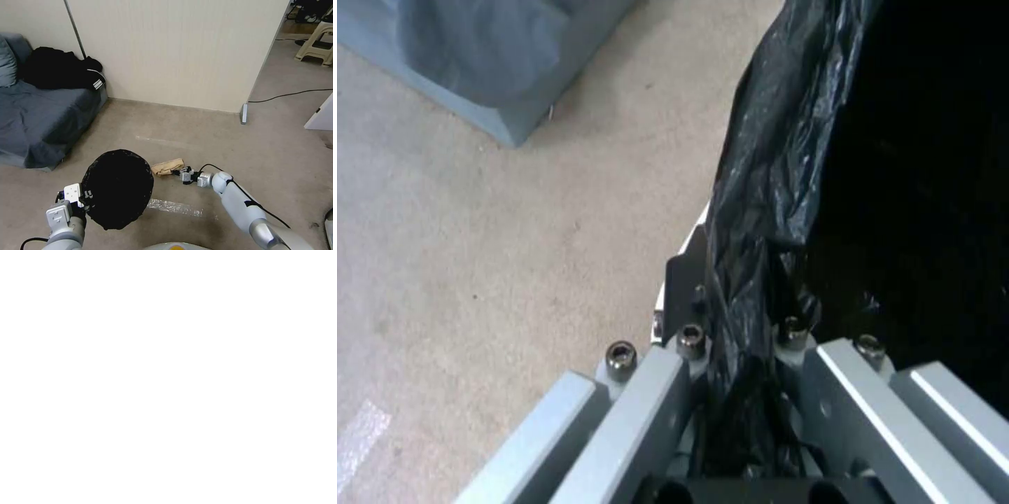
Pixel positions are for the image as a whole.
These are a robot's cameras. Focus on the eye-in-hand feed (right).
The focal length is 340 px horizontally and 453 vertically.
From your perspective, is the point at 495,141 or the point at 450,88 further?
the point at 495,141

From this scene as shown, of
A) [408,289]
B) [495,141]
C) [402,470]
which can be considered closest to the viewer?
[402,470]

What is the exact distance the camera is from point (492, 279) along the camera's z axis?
491mm

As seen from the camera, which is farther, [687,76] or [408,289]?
[687,76]

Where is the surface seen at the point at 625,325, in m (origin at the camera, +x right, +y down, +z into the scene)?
(-0.062, 0.070, 0.456)

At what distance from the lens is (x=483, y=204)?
0.544 metres

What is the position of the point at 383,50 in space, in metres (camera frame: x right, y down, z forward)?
(-0.509, -0.269, 0.598)

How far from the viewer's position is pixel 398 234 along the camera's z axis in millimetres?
530

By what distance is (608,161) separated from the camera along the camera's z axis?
1.846 feet

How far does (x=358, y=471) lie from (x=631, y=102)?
1.760 ft

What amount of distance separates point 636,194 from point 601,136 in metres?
0.115

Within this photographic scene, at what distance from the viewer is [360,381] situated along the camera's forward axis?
0.444m

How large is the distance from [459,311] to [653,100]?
0.396 meters

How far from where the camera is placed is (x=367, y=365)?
452 mm

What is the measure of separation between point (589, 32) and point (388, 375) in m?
0.510

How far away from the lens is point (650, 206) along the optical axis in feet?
1.724

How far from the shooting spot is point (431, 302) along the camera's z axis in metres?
0.482
